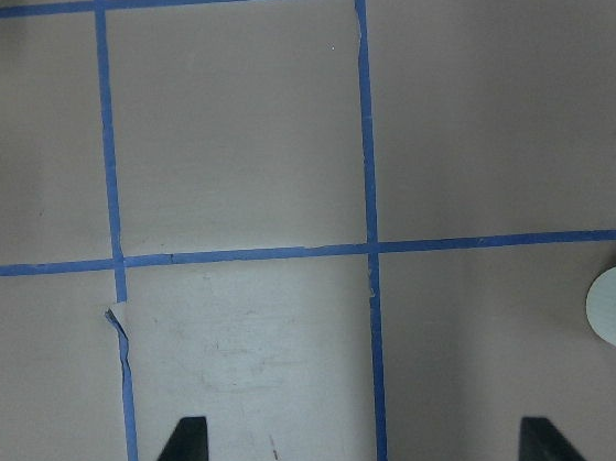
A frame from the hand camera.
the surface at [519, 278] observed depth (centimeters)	47.3
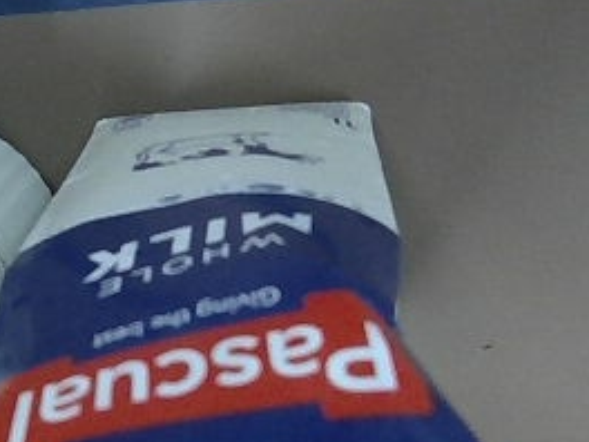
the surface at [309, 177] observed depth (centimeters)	19.3
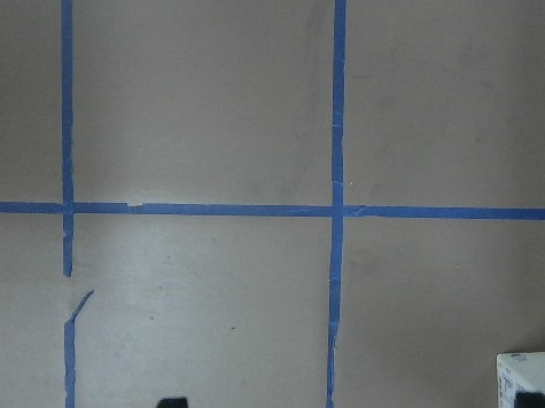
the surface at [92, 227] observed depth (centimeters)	49.8
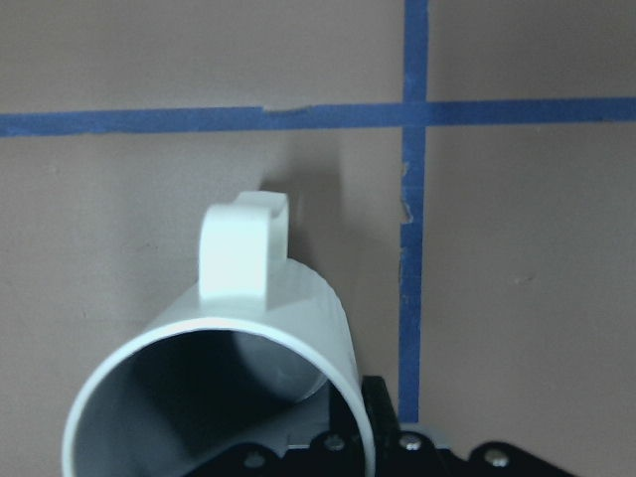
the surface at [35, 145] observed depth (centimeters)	20.1
